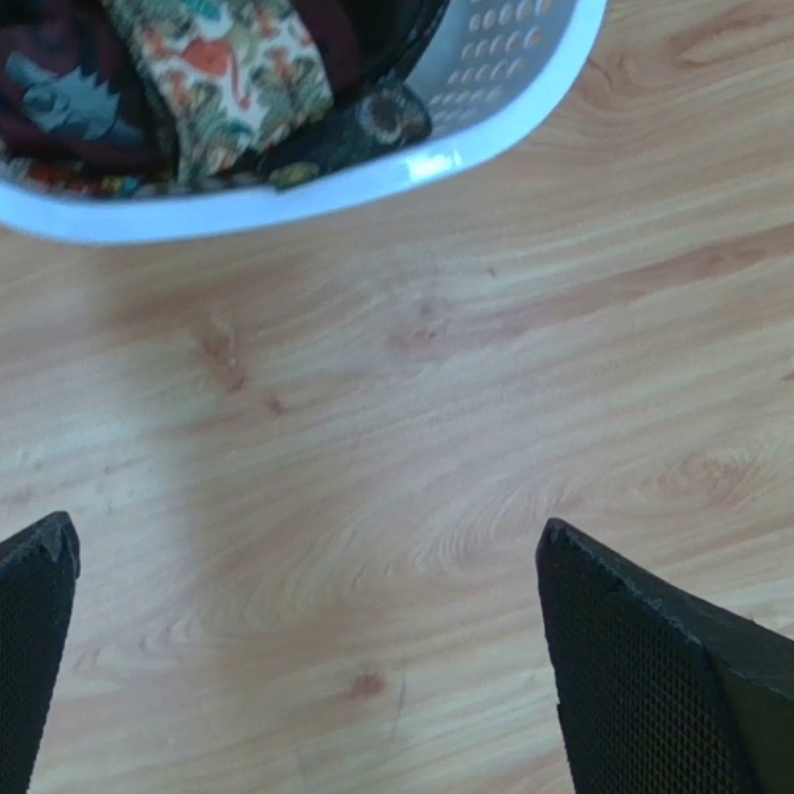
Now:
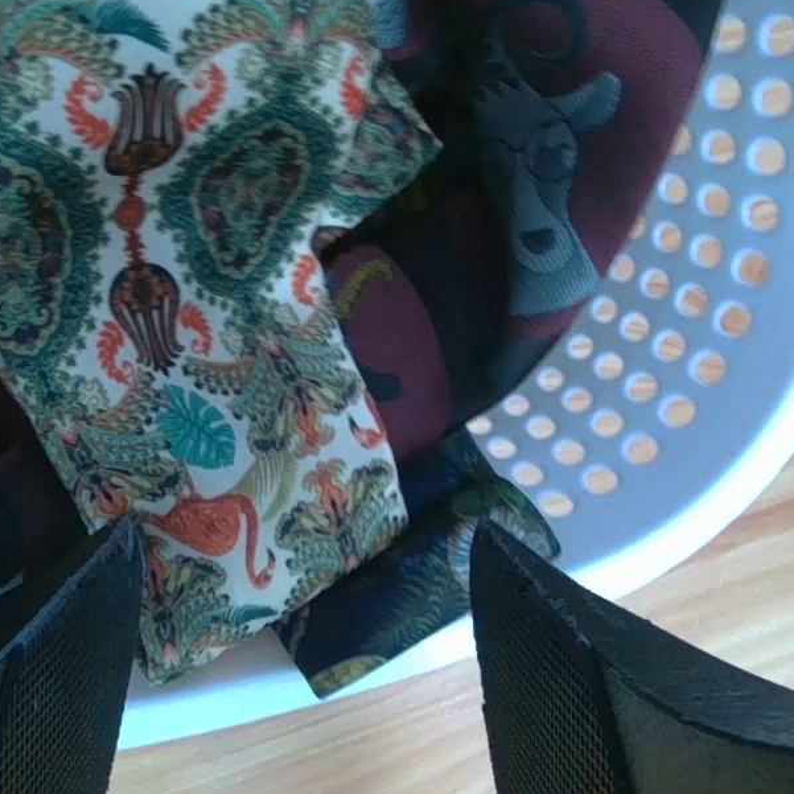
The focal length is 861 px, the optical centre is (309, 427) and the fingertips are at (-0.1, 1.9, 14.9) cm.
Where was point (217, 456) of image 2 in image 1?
[211, 14]
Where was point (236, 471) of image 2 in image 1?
[222, 26]
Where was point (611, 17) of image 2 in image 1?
out of view
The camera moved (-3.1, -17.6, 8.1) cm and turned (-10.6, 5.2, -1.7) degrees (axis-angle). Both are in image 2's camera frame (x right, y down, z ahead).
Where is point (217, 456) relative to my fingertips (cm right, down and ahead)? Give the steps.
Match in image 1: (211, 14)
Lens distortion: small
Corrected for the turn = (211, 14) rotated by (10.6, -5.2, 1.7) degrees = (131, -217)
Disparity in y = -217 − 456 = -673 px
Pixels from centre = -217 − 427 = -644 px
Depth = (focal length × move down − pixels from centre × move ahead) / disparity = (861 × (-17.6) − (-644) × 8.1) / (-673) = (-15153.6 − (-5216.4)) / (-673) = -9937.2 / (-673) = 14.8 cm
Right of the camera = (x − centre x) × depth / focal length = (217 − 309) × 14.8 / 861 = -1.6 cm
Down from the camera = (y − centre y) × depth / focal length = (456 − 427) × 14.8 / 861 = 0.5 cm
From the fingertips = (right, down, depth) − fingertips = (-1.6, 0.5, 14.8) − (-0.1, 1.9, 14.9) = (-1.5, -1.4, -0.1) cm
If I closed now, would that point be between the fingertips? maybe
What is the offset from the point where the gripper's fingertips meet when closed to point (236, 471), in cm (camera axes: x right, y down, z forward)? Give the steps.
Match in image 1: (222, 26)
Lens distortion: small
Corrected for the turn = (222, 26) rotated by (10.6, -5.2, 1.7) degrees = (143, -201)
Disparity in y = -201 − 471 = -672 px
Pixels from centre = -201 − 427 = -628 px
Depth = (focal length × move down − pixels from centre × move ahead) / disparity = (861 × (-17.6) − (-628) × 8.1) / (-672) = (-15153.6 − (-5086.8)) / (-672) = -10066.8 / (-672) = 15.0 cm
Right of the camera = (x − centre x) × depth / focal length = (236 − 309) × 15.0 / 861 = -1.3 cm
Down from the camera = (y − centre y) × depth / focal length = (471 − 427) × 15.0 / 861 = 0.8 cm
From the fingertips = (right, down, depth) − fingertips = (-1.3, 0.8, 15.0) − (-0.1, 1.9, 14.9) = (-1.2, -1.1, 0.1) cm
If I closed now, would that point be between the fingertips? maybe
